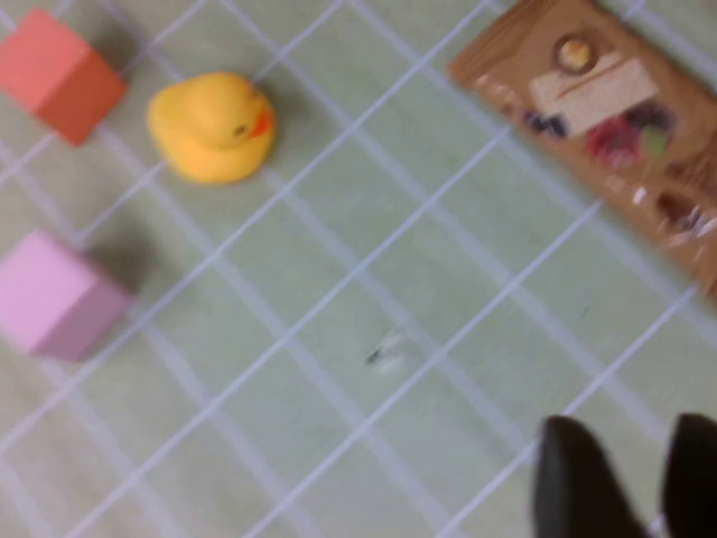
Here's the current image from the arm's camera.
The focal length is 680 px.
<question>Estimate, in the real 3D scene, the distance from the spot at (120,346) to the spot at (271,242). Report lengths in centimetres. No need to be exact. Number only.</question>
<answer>8</answer>
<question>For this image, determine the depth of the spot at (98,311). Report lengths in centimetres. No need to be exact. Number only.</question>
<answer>27</answer>
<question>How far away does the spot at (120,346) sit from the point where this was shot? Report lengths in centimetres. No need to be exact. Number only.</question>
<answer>28</answer>
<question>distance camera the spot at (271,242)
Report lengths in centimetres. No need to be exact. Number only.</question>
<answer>29</answer>
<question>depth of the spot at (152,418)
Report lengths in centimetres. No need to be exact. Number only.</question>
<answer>27</answer>
